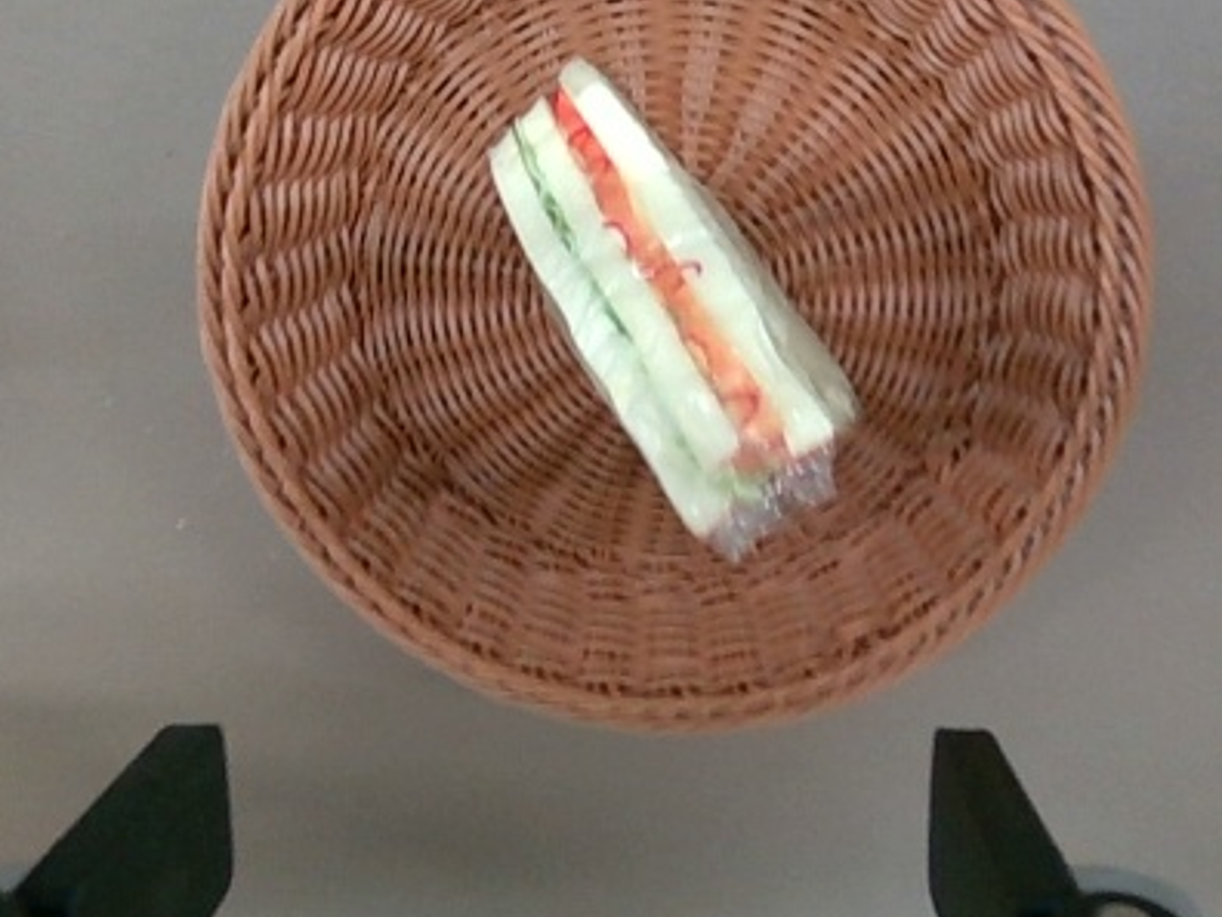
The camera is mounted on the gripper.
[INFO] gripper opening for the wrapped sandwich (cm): 5.5
